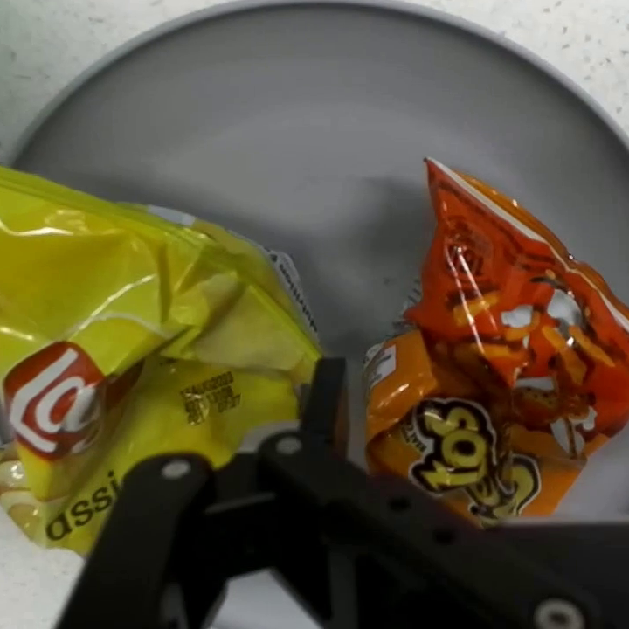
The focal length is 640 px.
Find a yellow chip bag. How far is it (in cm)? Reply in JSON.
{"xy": [147, 342], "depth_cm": 16.4}
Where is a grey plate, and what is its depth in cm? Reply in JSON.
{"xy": [259, 119], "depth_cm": 21.4}
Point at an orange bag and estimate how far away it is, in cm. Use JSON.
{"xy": [523, 368], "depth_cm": 18.4}
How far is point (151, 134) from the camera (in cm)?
21.6
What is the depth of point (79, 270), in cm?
16.5
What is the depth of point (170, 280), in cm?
16.7
